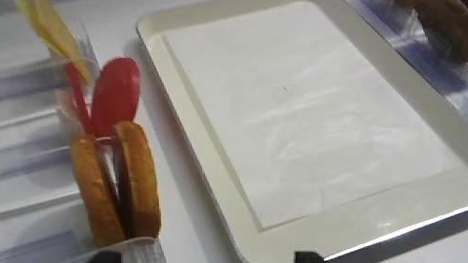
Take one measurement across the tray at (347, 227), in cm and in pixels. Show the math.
Actual size ≈ 25.0 cm
Edges: (197, 163), (411, 67)
Size in pixels = √((411 - 197)² + (163 - 67)²) = 235 px
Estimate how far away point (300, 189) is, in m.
0.415
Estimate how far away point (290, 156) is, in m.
0.438
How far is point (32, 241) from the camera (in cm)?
38.7
